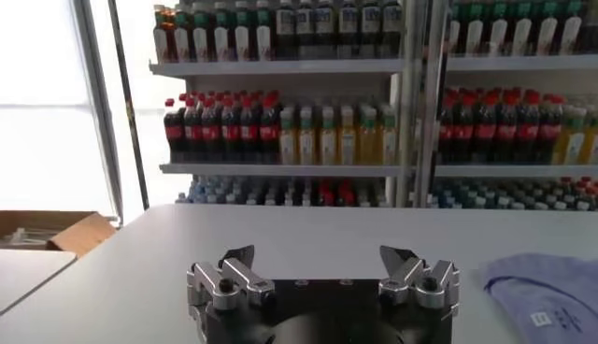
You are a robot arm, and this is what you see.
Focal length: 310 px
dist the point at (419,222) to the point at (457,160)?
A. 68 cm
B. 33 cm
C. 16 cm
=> A
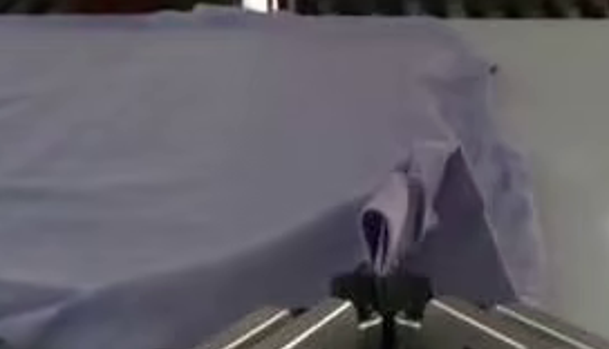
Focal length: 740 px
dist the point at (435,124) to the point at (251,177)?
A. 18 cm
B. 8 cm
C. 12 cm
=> C
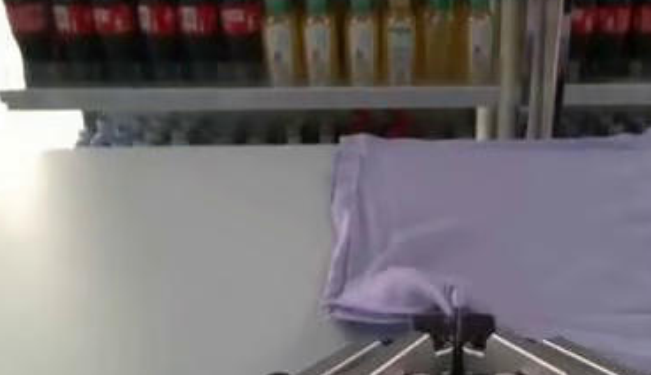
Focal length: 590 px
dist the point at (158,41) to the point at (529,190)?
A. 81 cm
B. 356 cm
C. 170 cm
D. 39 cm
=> A
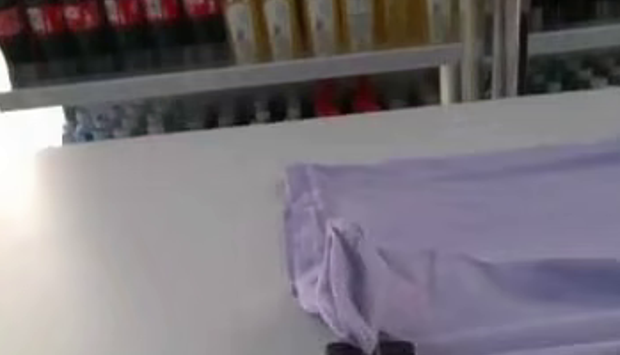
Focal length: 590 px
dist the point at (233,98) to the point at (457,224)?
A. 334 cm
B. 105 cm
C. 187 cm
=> B
